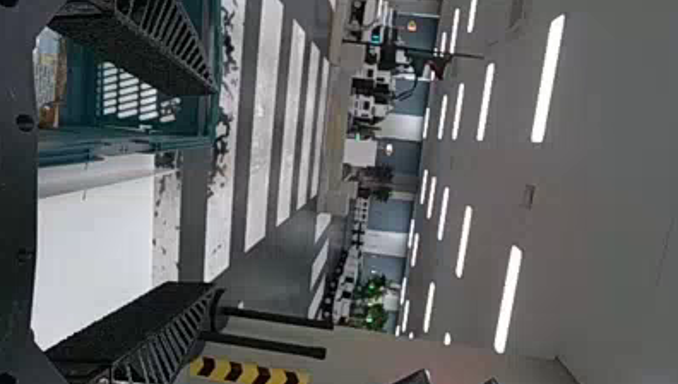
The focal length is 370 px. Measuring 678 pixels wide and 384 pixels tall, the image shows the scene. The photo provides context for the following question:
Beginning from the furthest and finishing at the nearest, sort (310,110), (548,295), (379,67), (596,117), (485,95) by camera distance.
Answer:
(379,67), (485,95), (310,110), (548,295), (596,117)

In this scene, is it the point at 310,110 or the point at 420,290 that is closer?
the point at 310,110

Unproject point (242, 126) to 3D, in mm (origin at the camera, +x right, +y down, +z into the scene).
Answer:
(-742, -508, 2868)

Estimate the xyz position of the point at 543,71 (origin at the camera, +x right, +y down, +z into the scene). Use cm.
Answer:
(214.2, -126.7, 380.1)

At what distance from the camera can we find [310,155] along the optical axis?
18.218 ft

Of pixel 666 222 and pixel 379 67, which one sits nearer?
pixel 666 222

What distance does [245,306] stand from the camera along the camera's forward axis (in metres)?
3.471

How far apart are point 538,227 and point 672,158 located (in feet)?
5.519

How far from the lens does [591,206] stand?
2724 mm

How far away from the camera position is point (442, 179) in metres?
9.288

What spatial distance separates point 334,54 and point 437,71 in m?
1.742

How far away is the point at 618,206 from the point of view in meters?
2.414

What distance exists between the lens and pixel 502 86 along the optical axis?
5.275 meters

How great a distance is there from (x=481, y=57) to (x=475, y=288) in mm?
3850

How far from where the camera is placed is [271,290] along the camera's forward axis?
431.8 centimetres

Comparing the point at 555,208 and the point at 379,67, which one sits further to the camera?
the point at 379,67

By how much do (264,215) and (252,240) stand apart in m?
0.342

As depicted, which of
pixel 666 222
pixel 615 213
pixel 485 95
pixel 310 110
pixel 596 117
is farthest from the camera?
pixel 485 95

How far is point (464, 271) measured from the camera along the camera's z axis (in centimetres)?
615.9

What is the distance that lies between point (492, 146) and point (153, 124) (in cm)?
567.6

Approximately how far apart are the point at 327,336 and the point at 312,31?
11.899 feet

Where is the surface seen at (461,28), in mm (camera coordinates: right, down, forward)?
(2982, -3992, 8898)

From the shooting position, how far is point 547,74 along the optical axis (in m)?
3.721
